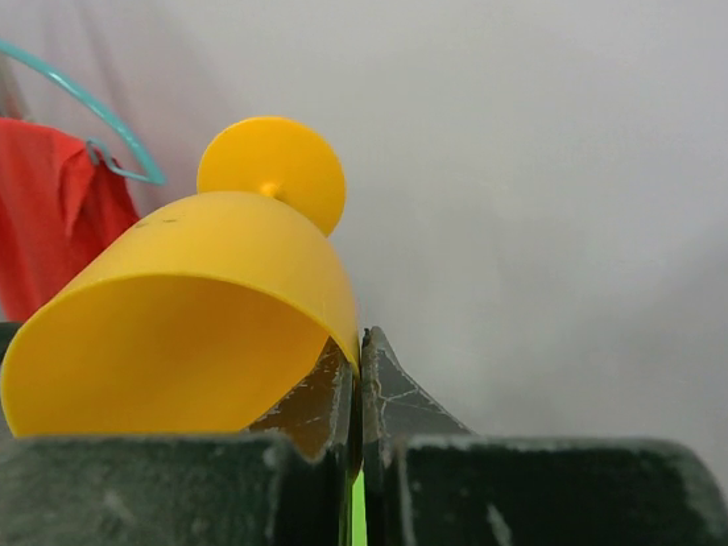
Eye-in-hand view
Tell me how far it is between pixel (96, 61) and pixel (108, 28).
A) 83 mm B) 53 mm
B) 53 mm
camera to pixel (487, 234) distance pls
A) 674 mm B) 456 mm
B) 456 mm
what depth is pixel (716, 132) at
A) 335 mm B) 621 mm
A) 335 mm
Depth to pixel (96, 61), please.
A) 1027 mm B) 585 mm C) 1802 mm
B) 585 mm
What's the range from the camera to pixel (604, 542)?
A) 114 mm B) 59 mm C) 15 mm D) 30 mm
D) 30 mm
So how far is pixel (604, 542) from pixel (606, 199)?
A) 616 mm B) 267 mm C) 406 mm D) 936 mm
C) 406 mm
